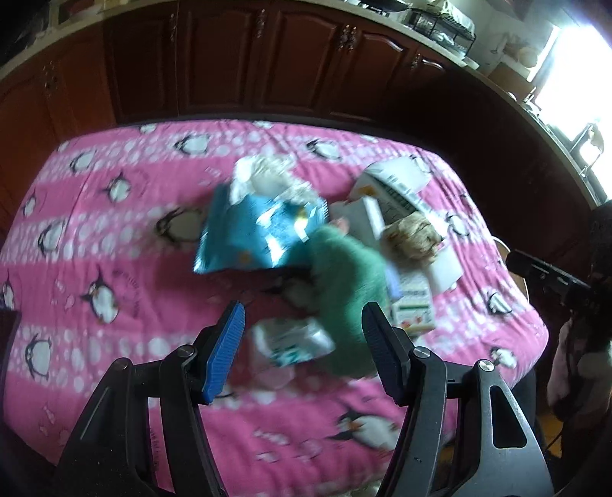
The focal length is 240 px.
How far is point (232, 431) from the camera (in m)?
0.126
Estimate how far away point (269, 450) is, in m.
0.113
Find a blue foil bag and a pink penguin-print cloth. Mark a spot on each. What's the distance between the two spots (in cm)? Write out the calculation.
Blue foil bag: pixel (260, 232), depth ≈ 18.3 cm
Pink penguin-print cloth: pixel (139, 289), depth ≈ 17.8 cm
Gap across the image ≈ 12.8 cm
Depth gap = 18.3 − 17.8 = 0.5 cm
Straight-line distance = √(gap across the image² + depth gap²) = √(12.8² + 0.5²) = 12.8 cm
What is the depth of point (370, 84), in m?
1.054
